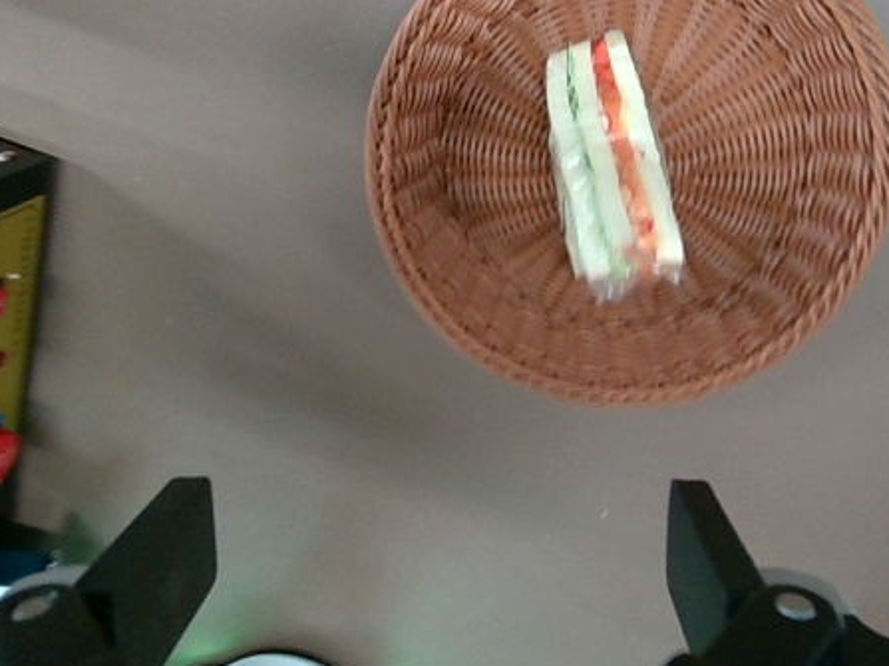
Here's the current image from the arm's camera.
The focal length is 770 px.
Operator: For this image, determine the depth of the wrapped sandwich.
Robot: 37 centimeters or so.
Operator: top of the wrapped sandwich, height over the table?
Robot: It reaches 14 centimeters.
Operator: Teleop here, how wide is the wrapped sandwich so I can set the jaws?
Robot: Looks like 5 centimeters.
